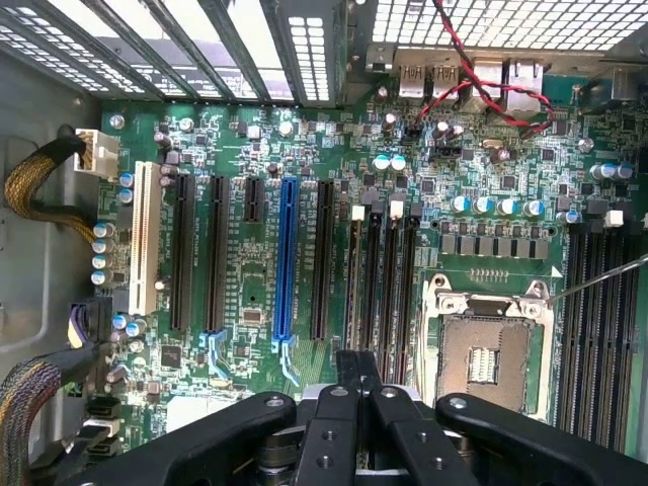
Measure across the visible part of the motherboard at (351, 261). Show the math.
True size ≈ 29.2 cm
Opposite edges: (97, 260), (614, 264)
Size in pixels = √((614 - 97)² + (264 - 260)²) = 517 px
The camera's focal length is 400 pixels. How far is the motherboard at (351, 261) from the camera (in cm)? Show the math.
Depth = focal length · true size / size in pixels = 400 · 29.2 / 517 = 22.6 cm
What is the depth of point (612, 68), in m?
0.199
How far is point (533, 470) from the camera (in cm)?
8.5
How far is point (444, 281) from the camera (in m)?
0.229
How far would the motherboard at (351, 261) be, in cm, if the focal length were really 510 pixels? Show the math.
Depth = focal length · true size / size in pixels = 510 · 29.2 / 517 = 28.8 cm
